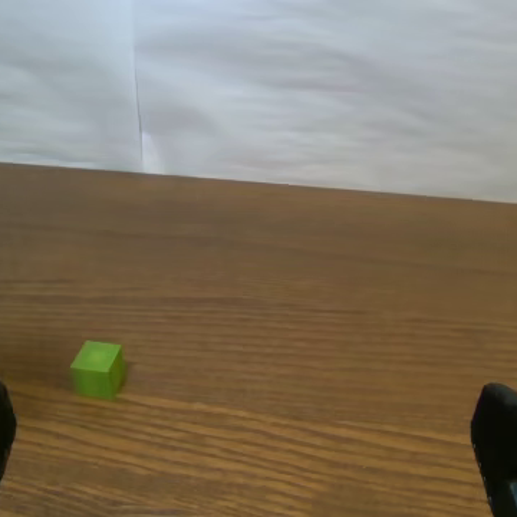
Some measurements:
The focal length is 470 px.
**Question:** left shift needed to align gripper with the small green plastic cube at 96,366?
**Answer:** Yes.

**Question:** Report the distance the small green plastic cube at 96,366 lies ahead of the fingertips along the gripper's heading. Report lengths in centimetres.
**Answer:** About 16.2 centimetres.

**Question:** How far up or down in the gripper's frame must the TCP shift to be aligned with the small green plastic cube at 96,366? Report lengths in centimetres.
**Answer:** Down: 13.0 centimetres.

